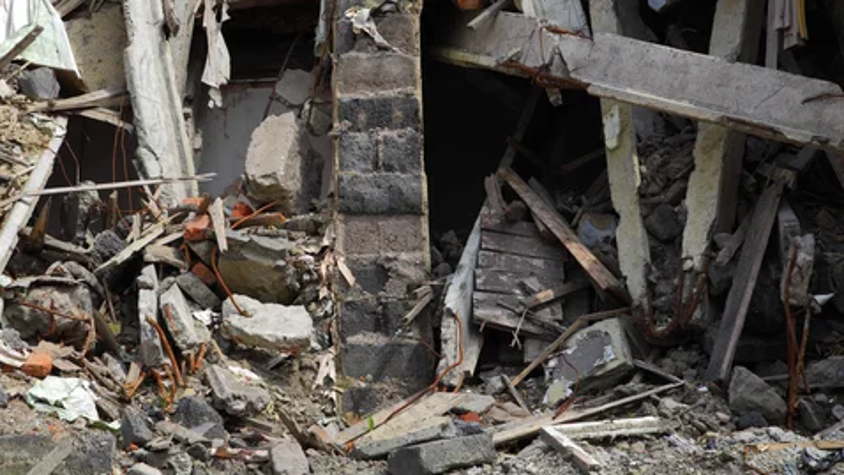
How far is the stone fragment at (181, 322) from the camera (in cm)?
759.0
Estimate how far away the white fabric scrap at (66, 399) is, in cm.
682.8
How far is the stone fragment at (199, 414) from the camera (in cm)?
677.3
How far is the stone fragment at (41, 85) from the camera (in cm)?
932.4
